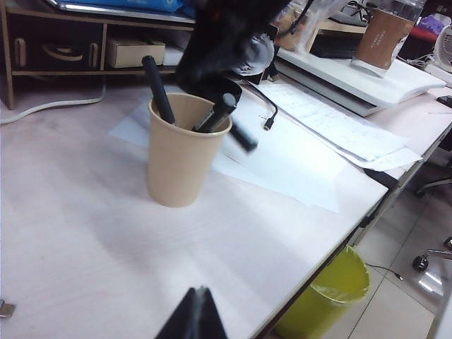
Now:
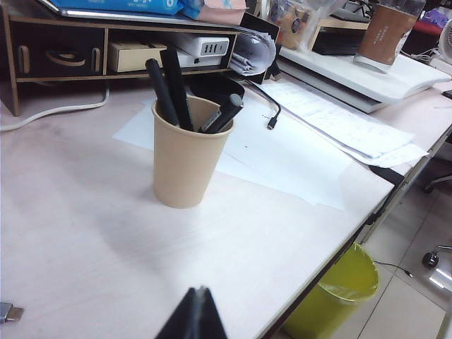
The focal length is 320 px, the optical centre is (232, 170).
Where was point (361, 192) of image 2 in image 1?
[356, 195]
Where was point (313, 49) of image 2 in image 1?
[310, 52]
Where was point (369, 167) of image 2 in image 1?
[364, 170]
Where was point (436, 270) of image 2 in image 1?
[426, 273]
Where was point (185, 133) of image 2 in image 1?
[180, 132]
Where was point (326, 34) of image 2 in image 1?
[324, 36]
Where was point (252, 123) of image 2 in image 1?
[249, 124]
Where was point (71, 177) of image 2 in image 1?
[66, 173]
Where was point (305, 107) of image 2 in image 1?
[301, 109]
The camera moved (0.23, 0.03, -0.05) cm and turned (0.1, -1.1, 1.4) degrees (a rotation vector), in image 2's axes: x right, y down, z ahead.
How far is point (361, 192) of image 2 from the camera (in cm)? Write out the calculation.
Match in image 1: (356, 195)
Lens distortion: small
Corrected for the turn = (356, 195) rotated by (-0.1, 1.1, -1.4) degrees = (364, 193)
Parallax in x = 364 − 361 = 3 px, too small to triangulate
Estimated depth ≈ 43.7 cm
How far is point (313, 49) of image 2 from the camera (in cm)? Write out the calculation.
Match in image 1: (310, 52)
Lens distortion: small
Corrected for the turn = (310, 52) rotated by (-0.1, 1.1, -1.4) degrees = (314, 50)
Parallax in x = 314 − 313 = 1 px, too small to triangulate
Estimated depth ≈ 85.6 cm
